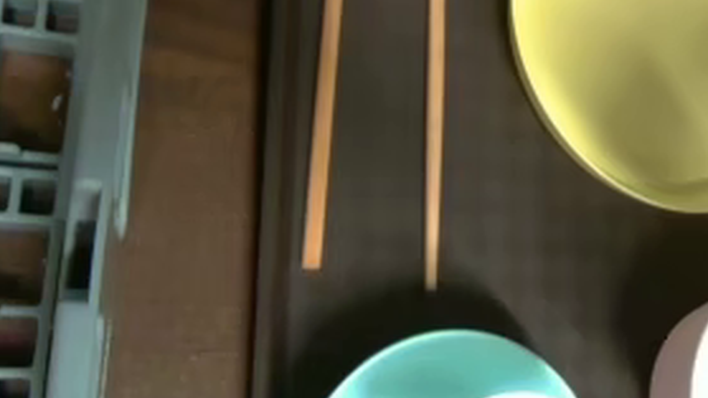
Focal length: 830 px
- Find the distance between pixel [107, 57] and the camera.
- 23.7 cm.
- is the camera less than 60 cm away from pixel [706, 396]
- Yep.
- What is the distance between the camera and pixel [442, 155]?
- 36.4 cm.
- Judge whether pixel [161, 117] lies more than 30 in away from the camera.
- Nope.
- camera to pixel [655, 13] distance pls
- 41.5 cm.
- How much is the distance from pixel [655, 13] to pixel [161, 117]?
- 25.3 cm.
